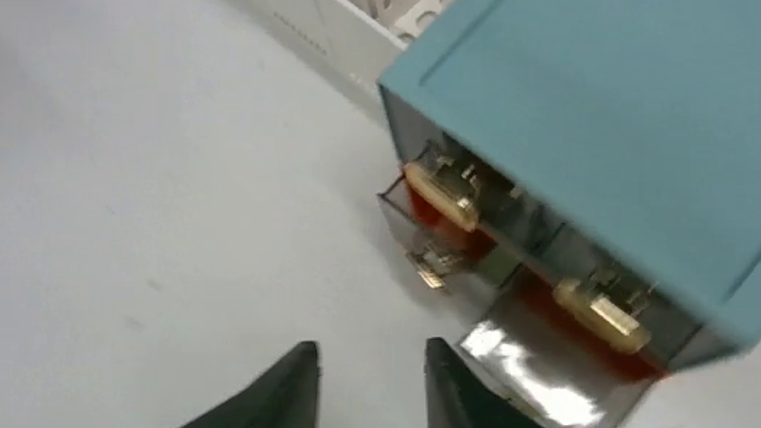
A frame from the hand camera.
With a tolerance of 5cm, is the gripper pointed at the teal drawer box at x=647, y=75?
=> No.
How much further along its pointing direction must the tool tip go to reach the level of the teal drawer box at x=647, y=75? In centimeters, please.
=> 10.9cm.
